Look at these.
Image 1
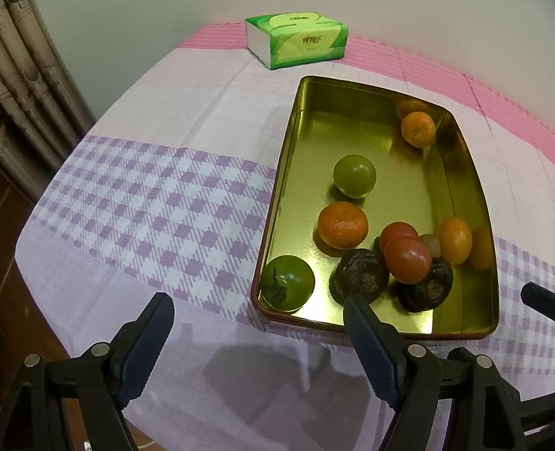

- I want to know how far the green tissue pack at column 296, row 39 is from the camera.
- 297 mm
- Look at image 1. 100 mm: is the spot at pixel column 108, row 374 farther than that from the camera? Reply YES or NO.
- NO
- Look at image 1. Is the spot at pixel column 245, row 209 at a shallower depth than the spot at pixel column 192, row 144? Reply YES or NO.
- YES
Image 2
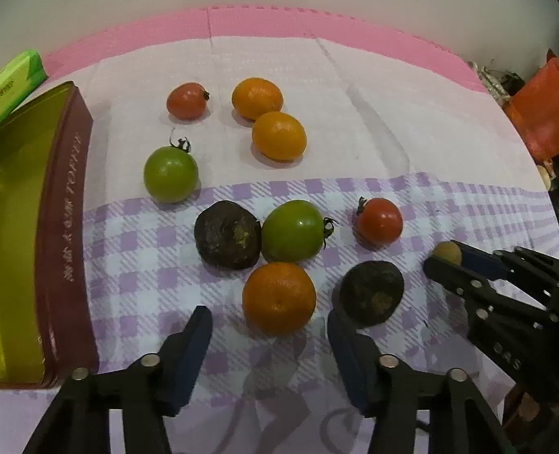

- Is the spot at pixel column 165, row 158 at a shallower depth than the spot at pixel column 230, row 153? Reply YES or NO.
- YES
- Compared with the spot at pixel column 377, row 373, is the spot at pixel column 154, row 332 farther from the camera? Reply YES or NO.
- YES
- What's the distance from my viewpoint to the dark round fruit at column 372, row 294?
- 126 mm
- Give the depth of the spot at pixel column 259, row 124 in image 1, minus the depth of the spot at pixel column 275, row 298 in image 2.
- 154 mm
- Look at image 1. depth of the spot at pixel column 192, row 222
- 212 mm
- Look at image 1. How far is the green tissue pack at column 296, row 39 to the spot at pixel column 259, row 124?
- 159 mm
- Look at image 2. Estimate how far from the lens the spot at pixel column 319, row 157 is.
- 190 mm
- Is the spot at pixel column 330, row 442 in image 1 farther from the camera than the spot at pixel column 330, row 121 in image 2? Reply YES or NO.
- NO
